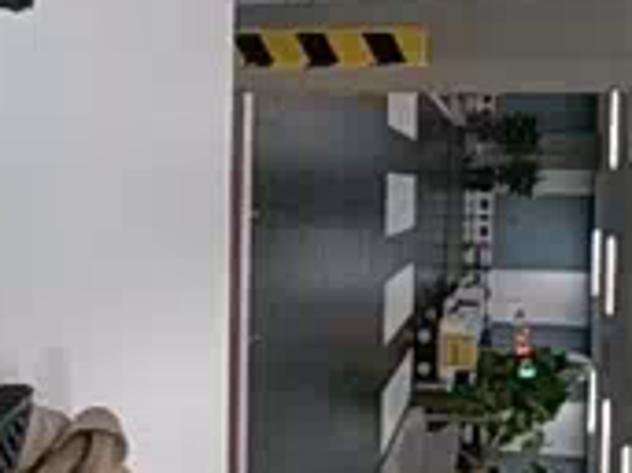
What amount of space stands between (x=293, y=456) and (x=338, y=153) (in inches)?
71.39

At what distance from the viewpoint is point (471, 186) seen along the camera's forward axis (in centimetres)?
1223.9

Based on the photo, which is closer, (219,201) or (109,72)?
(109,72)

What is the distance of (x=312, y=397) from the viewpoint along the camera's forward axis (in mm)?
4421

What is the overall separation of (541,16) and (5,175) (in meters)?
1.923

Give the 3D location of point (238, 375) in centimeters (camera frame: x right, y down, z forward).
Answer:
(-30.2, 54.3, 319.9)

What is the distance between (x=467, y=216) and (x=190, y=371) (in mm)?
11615

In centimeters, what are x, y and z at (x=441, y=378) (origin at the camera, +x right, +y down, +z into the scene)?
(141.5, 158.9, 902.6)

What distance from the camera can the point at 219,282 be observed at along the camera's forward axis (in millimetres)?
677

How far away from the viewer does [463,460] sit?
429.20 inches

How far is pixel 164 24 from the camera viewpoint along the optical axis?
1.797ft

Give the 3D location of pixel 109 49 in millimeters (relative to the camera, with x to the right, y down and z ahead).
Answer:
(-123, -111, 475)

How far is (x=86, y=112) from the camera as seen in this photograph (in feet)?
1.489

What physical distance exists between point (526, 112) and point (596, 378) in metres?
4.010

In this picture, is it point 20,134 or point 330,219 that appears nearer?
point 20,134

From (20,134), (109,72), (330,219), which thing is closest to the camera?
(20,134)

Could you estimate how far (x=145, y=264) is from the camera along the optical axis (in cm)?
53.3

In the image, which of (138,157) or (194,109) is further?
(194,109)

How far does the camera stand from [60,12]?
42.5cm

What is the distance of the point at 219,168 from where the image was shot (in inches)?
25.94

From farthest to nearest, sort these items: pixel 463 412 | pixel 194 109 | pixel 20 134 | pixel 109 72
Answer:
pixel 463 412 → pixel 194 109 → pixel 109 72 → pixel 20 134

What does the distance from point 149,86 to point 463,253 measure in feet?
38.575

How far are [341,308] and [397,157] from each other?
2.476m
